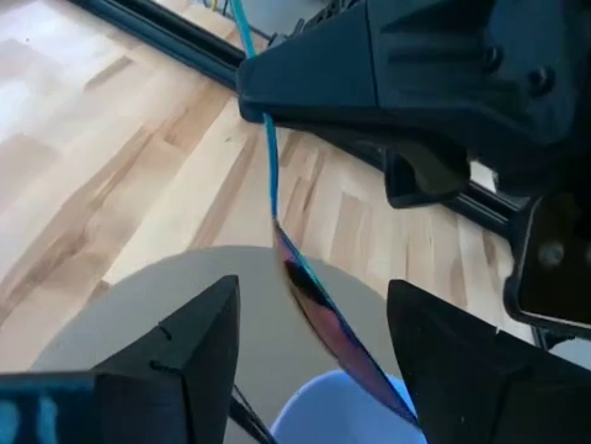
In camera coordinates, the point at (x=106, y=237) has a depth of 32.4 cm.
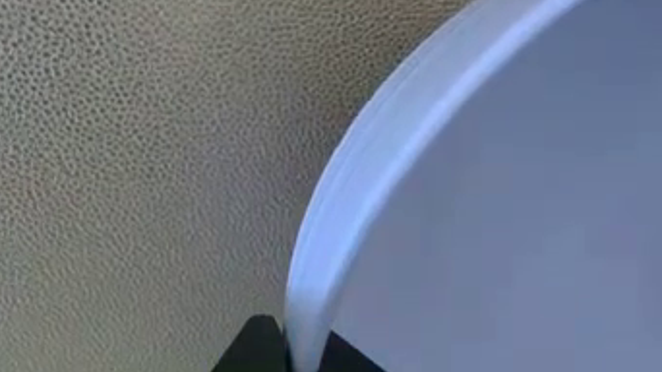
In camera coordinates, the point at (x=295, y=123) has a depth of 15.3 cm.
